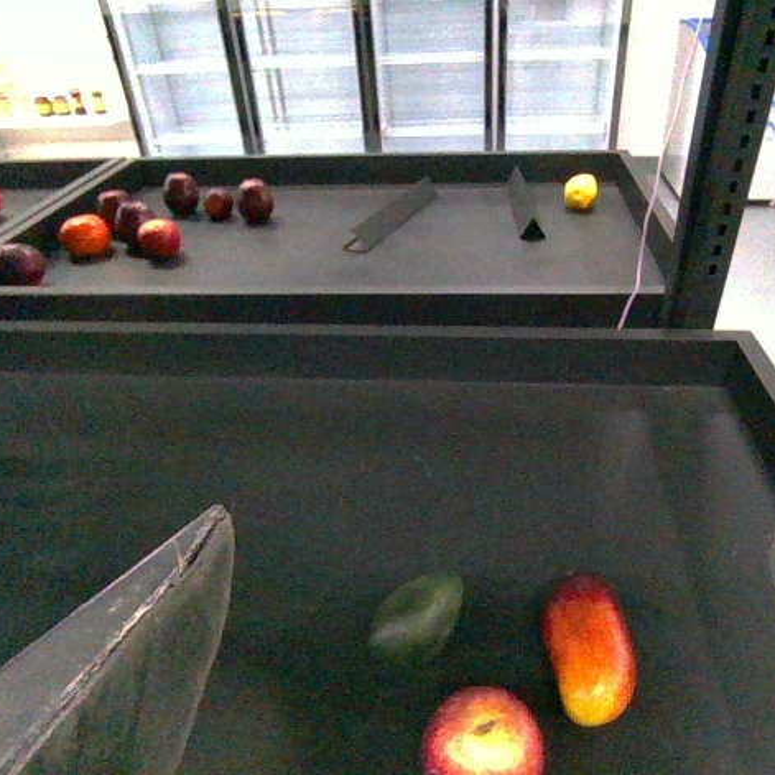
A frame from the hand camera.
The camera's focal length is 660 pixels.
### What distance is the apple at x=482, y=733 from the robot's fingertips? Roughly is fine.
approximately 375 millimetres

